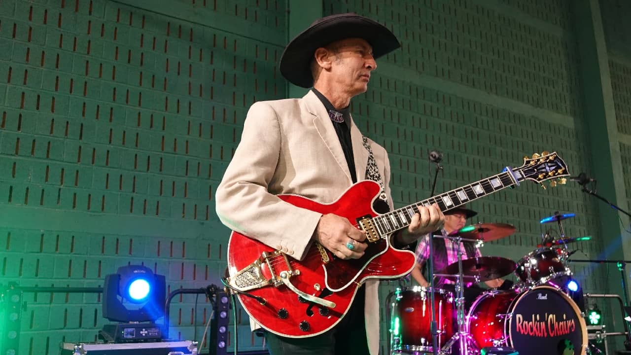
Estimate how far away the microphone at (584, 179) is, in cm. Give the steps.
Edge pixels: (570, 178), (595, 181)
Actual size across the view ~ 26.7 cm
Size in pixels = sqrt((595 - 570)**2 + (181 - 178)**2) = 25 px
Focal length ~ 530 px
Depth = focal length * actual size / size in pixels = 530 * 26.7 / 25 = 566.0 cm
